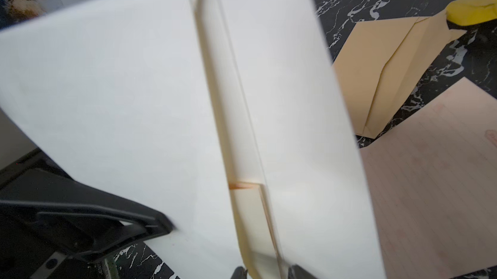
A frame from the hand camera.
Distance the end effector must still advance to draw level with the lined sheet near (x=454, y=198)?
A. 9 cm
B. 5 cm
A

Do I correct left or right to get aligned with the tan envelope?
A. right
B. left
A

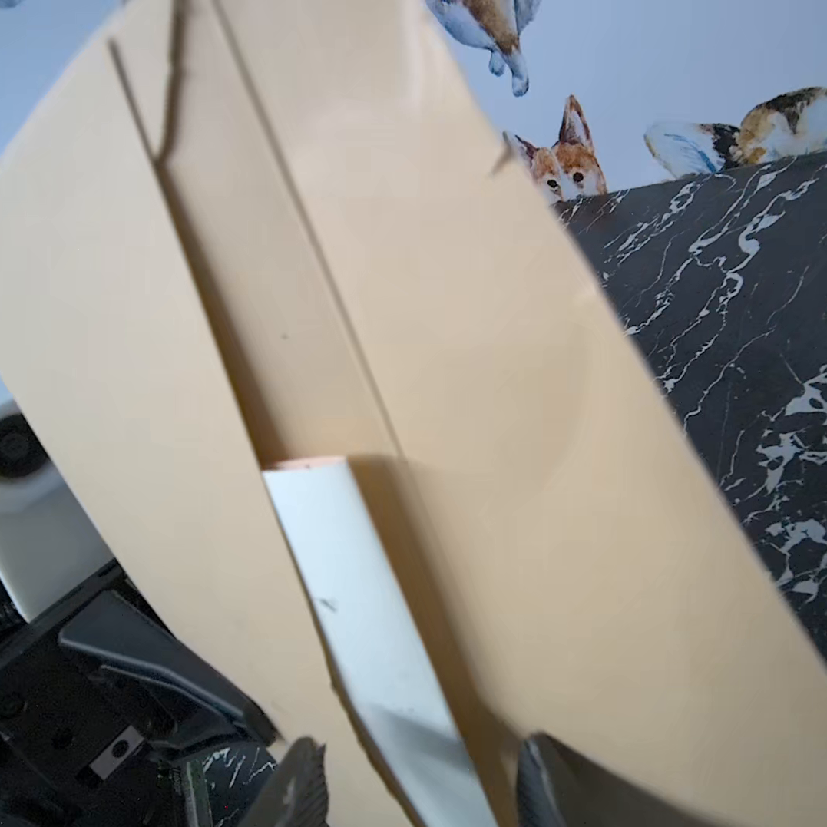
Distance the end effector must still advance to draw level with the white strip near (x=371, y=623)?
A. 1 cm
B. 2 cm
A

Do I correct left or right to get aligned with the white strip near (x=371, y=623)?
A. right
B. left
B

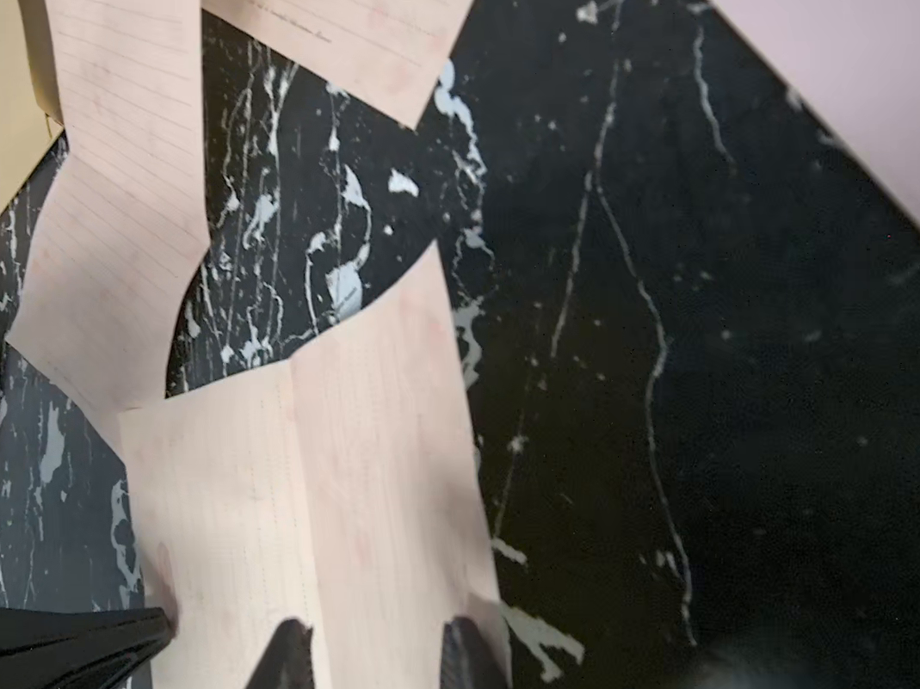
Distance the end effector must still advance to draw level with the paper near (x=363, y=473)?
A. 3 cm
B. 30 cm
C. 14 cm
D. 7 cm
D

Do I correct left or right to get aligned with the pink envelope near (x=918, y=18)?
A. left
B. right
B

